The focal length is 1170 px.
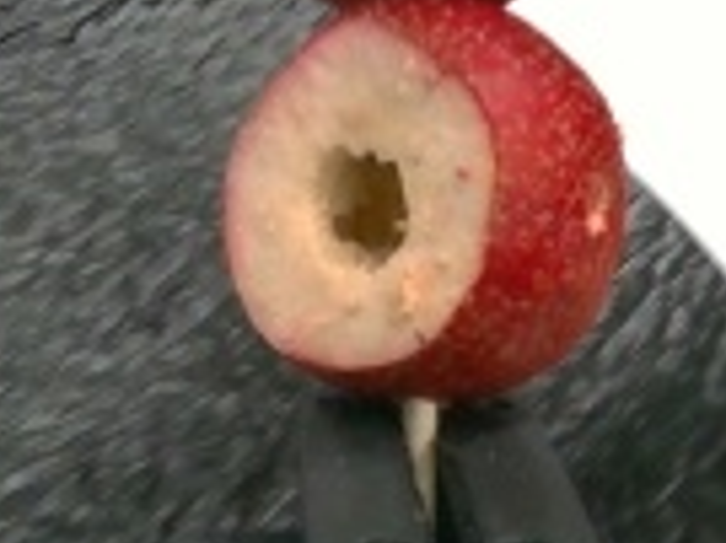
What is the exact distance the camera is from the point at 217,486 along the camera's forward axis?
0.168 meters

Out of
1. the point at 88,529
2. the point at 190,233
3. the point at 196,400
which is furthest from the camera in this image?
the point at 190,233

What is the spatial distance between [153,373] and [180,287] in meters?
0.020

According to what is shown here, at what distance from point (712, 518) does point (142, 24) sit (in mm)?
138

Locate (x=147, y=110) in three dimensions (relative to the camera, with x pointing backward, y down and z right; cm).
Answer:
(-21.8, -2.9, -4.0)

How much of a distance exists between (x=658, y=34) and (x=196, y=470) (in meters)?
0.233

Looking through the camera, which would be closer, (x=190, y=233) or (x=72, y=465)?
(x=72, y=465)

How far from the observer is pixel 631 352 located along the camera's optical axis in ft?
0.701

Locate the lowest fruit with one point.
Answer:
(427, 201)

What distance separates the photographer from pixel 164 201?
0.206m

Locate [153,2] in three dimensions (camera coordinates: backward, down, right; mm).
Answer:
(-232, -52, -41)

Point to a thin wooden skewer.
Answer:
(422, 438)

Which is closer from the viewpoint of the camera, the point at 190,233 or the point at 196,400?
the point at 196,400

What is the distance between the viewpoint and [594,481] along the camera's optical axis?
19.2 centimetres

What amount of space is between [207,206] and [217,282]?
0.060ft

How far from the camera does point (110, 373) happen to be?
6.92 inches

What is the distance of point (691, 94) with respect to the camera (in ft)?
1.085

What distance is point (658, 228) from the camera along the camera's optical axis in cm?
23.3

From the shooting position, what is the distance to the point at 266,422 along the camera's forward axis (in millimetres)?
180
